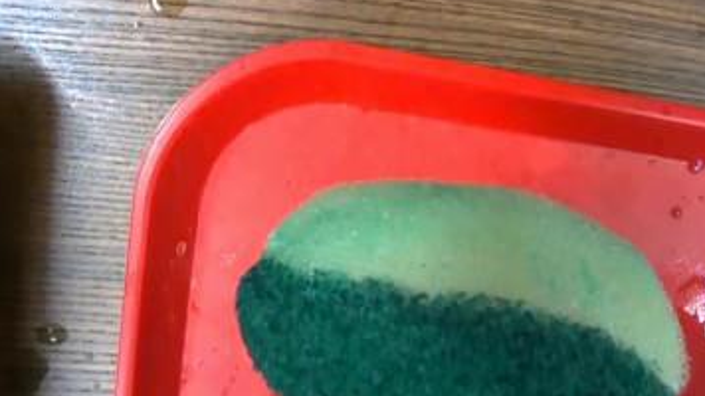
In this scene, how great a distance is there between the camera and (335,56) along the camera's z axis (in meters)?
0.16

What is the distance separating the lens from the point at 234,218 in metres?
0.18

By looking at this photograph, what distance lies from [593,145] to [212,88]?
10.7 cm

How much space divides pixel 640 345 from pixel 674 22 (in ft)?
0.47

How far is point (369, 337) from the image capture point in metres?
0.07

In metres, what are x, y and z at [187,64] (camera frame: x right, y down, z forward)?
(-0.044, -0.036, 0.182)

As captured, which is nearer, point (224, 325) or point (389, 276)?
point (389, 276)

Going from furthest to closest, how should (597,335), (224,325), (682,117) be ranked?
1. (224,325)
2. (682,117)
3. (597,335)

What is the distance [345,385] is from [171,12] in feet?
0.45

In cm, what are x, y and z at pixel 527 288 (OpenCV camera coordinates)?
(2.1, 1.1, 7.4)

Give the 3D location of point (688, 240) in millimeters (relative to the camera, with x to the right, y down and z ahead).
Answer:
(105, 13, 188)

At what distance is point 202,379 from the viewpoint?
19.0cm

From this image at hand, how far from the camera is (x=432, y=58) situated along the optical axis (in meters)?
0.17

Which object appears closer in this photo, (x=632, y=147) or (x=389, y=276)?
(x=389, y=276)

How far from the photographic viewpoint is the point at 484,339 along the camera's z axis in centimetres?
7.2

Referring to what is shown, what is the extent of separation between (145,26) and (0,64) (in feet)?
0.12

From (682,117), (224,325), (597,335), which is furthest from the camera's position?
(224,325)

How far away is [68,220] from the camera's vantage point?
18.7cm

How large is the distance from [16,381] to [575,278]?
173mm

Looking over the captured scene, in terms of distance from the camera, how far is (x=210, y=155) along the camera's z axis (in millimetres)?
179

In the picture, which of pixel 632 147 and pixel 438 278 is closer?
pixel 438 278

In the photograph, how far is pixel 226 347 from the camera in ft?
0.62
